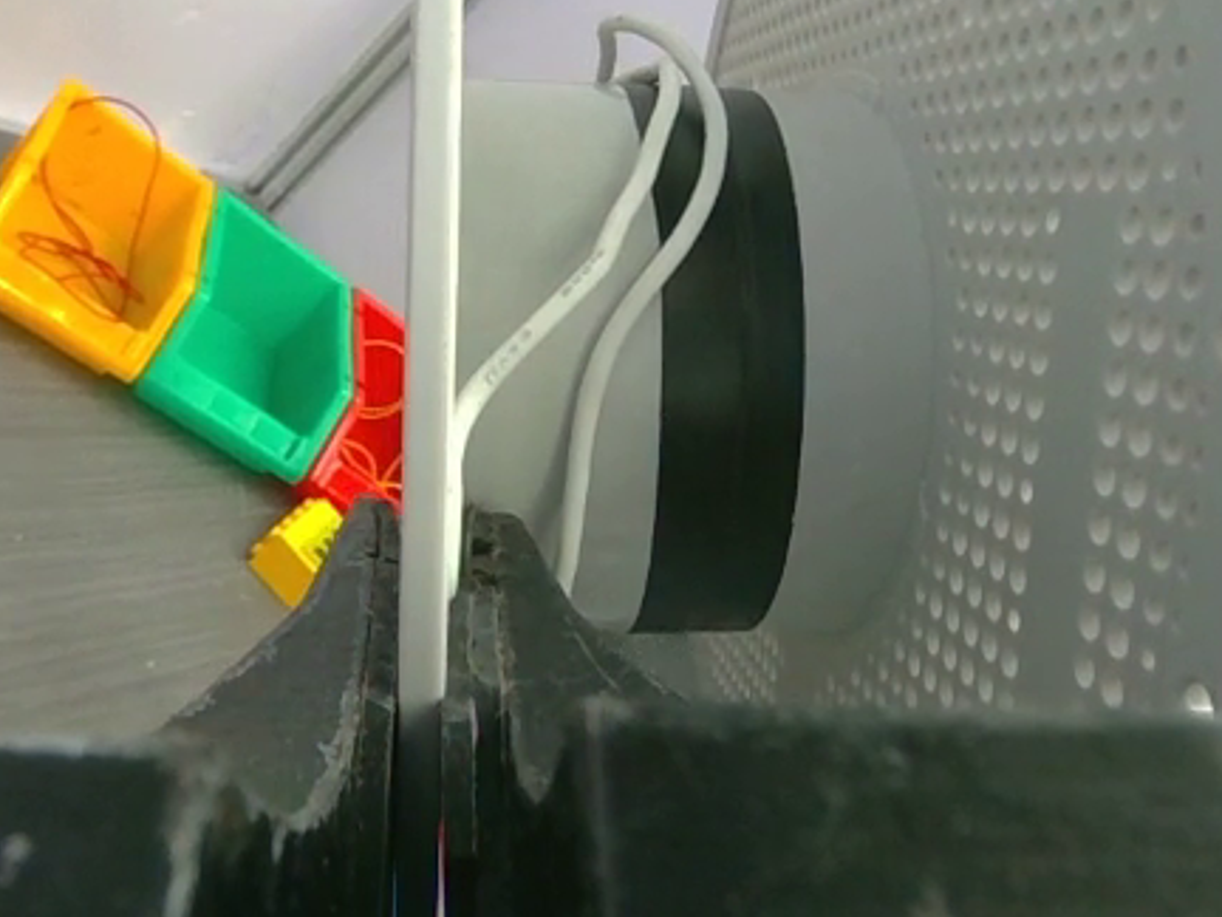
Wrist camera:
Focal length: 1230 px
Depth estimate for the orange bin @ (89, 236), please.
813 millimeters

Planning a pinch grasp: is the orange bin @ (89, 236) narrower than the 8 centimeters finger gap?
No

